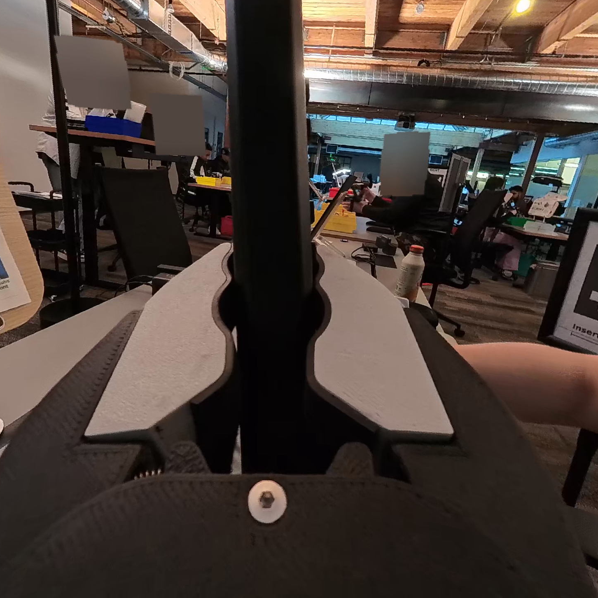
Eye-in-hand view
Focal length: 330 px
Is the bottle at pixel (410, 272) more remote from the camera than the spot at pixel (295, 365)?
Yes
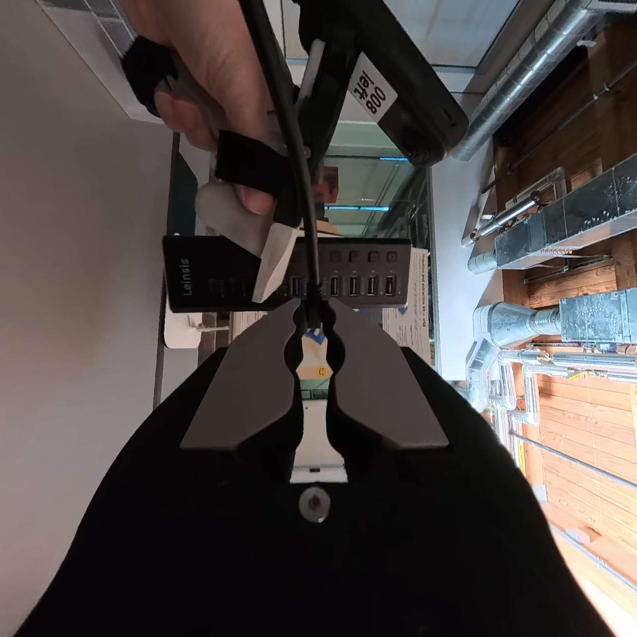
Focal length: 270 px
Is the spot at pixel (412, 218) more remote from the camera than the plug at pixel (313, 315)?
Yes
